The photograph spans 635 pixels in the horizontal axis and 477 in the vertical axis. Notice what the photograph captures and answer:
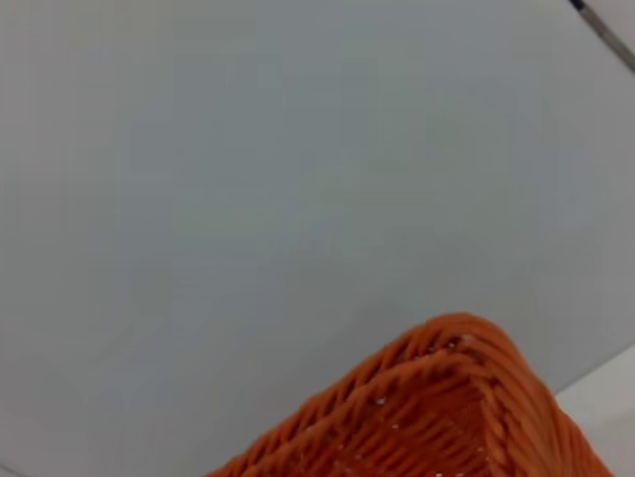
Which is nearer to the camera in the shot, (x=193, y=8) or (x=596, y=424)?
(x=193, y=8)

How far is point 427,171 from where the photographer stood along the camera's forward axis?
1.116 ft

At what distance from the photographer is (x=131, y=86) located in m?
0.314

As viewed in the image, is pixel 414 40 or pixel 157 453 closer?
pixel 414 40

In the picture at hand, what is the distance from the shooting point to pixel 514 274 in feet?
1.235

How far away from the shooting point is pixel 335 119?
1.069 feet

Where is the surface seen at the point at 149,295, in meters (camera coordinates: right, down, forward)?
(-0.076, 0.026, 0.368)

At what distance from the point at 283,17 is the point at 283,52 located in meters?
0.013

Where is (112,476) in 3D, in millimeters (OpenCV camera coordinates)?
(-110, 128, 441)

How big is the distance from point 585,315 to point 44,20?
0.280 meters

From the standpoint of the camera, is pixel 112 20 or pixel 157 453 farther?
pixel 157 453

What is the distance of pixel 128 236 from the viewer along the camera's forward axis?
0.349 m

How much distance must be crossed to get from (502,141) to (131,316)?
0.186 meters

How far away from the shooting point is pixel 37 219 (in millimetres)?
341

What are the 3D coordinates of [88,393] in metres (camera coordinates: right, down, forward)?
(-0.112, 0.076, 0.402)

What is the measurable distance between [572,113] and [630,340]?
5.61 inches

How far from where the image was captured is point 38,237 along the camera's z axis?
346 mm

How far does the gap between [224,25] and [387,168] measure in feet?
0.294

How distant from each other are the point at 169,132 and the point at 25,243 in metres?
0.082

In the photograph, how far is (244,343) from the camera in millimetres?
390

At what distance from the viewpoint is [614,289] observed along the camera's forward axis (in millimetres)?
386
